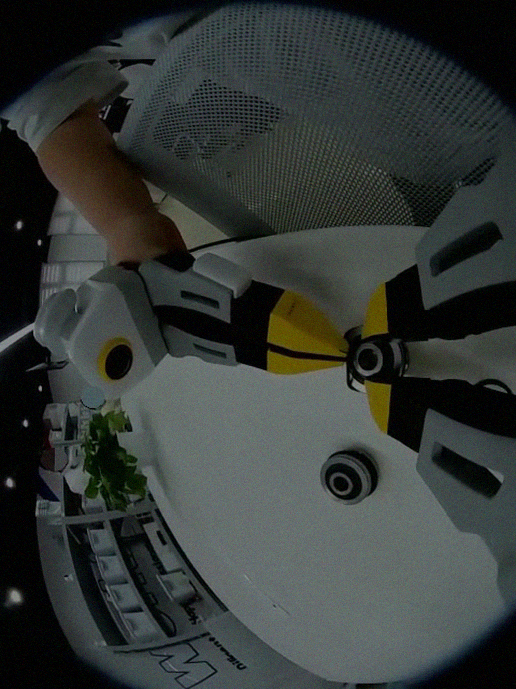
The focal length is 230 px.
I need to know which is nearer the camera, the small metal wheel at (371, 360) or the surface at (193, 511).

the small metal wheel at (371, 360)

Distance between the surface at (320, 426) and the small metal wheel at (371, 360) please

74 mm

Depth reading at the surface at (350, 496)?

127 mm

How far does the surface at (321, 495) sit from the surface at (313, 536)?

61 mm

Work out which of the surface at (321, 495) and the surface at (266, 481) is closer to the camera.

the surface at (321, 495)

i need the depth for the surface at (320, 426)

171 mm

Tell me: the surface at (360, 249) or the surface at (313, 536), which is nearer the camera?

the surface at (360, 249)

